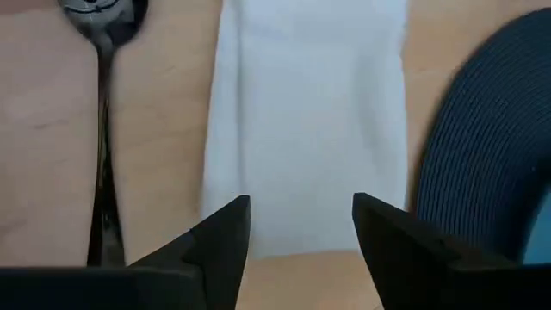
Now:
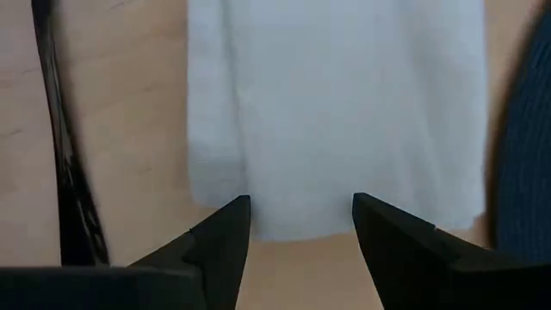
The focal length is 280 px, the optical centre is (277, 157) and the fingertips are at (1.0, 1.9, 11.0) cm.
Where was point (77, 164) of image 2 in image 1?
[110, 180]
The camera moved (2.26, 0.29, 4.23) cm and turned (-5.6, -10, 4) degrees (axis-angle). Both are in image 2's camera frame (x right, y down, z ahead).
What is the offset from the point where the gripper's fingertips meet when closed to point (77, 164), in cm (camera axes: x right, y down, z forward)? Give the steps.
Same point in image 1: (110, 180)
Lens distortion: small
Corrected for the turn = (110, 180) rotated by (5.6, 10, -4) degrees = (172, 161)
Parallax in x = 172 - 77 = 95 px
Pixels from centre = 172 - 277 = -105 px
Depth = (focal length · move right - pixels from centre · move ahead) / parallax = (280 · 2.26 - (-105) · 4.23) / 95 = (632.8 - (-444.15)) / 95 = 1076.95 / 95 = 11.3 cm
Right of the camera ≈ -8.2 cm
Down from the camera ≈ 0.3 cm
Offset = (right, down, depth) - fingertips = (-8.2, 0.3, 11.3) - (1.0, 1.9, 11.0) = (-9.2, -1.6, 0.3) cm
If I closed now, would that point be between the fingertips? no
